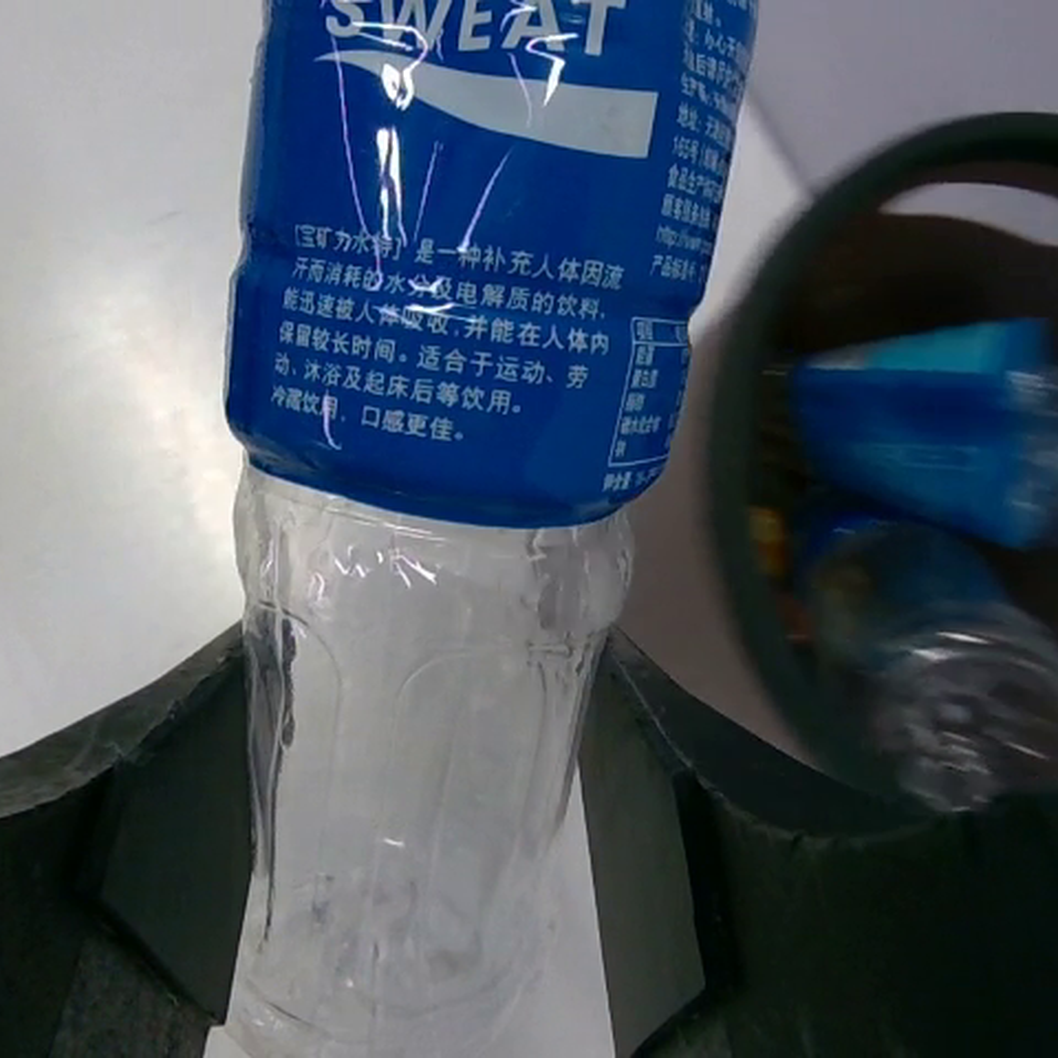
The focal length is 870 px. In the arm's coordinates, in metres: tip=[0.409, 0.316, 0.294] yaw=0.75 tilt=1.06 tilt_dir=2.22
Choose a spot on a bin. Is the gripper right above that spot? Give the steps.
Bin: at (968, 137)
Spot straight below the gripper: (426, 633)
Gap right in the picture: about 0.142 m
Gap up in the picture: about 0.129 m
Picture right, in the arm's axes = (cos(yaw), sin(yaw)) = (cos(0.75), sin(0.75)) = (0.732, 0.682)
Picture up, in the arm's axes = (-sin(yaw), cos(yaw)) = (-0.682, 0.732)
Move = gap right * picture right + gap up * picture up = 0.142 * (0.732, 0.682) + 0.129 * (-0.682, 0.732) = (0.016, 0.191) m
New position = tip + move = (0.409, 0.316) + (0.016, 0.191) = (0.425, 0.507) m
Length of the move = sqrt(0.016^2 + 0.191^2) = 0.192 m
Lined up (within 0.02 m)? 0.192 >= 0.02, so no
